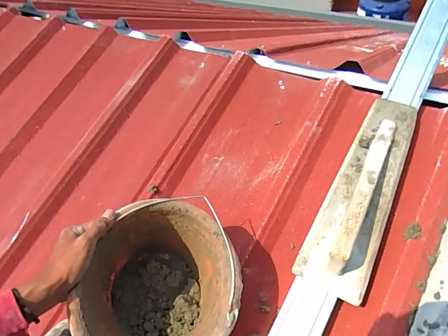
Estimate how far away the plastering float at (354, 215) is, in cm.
58.9
